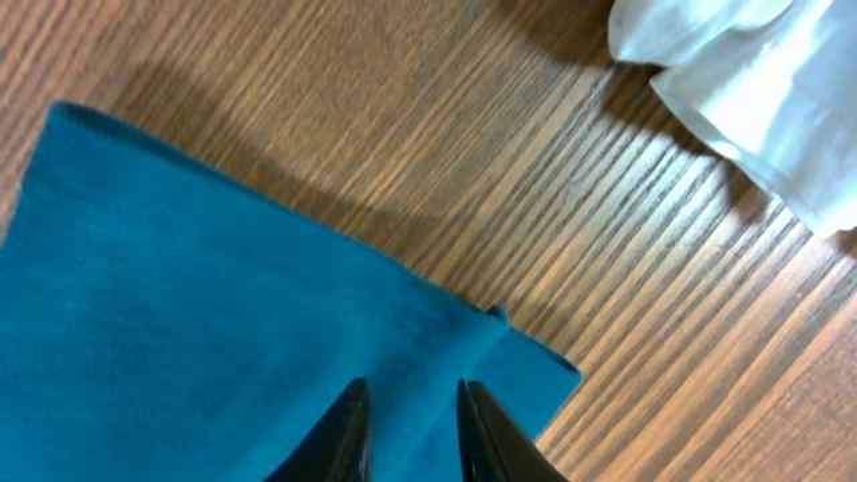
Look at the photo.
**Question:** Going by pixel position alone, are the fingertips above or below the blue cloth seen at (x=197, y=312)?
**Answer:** The fingertips appear below the blue cloth seen at (x=197, y=312) in the camera image.

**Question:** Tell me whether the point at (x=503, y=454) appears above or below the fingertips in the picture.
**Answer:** In the picture, the point at (x=503, y=454) is below the fingertips.

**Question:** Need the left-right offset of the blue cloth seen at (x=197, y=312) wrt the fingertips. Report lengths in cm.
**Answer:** Probably 7.6cm left.

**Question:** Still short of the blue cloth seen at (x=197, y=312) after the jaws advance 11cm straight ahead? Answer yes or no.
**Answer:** No.

